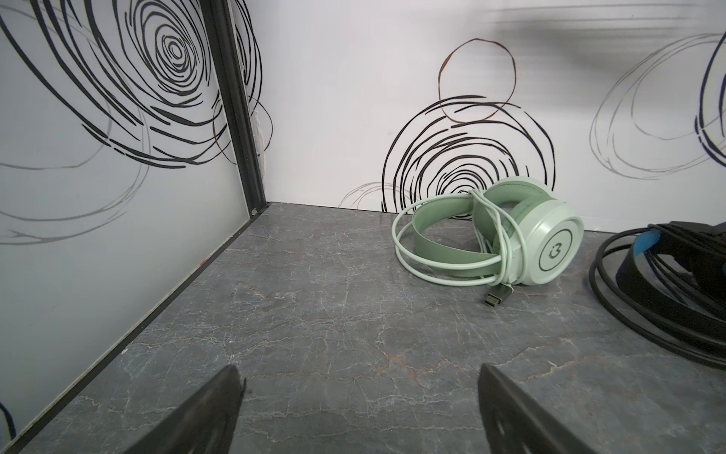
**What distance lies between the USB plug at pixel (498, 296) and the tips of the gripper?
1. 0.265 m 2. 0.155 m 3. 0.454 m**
1

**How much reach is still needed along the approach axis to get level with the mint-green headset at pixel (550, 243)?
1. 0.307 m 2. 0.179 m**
2

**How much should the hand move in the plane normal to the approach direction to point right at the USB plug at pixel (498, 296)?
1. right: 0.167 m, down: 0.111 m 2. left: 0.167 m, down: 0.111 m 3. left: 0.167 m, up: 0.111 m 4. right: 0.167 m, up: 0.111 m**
1

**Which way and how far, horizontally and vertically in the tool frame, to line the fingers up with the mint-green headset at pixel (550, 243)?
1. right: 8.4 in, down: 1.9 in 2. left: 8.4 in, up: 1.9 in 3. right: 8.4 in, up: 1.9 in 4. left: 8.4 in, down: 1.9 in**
1

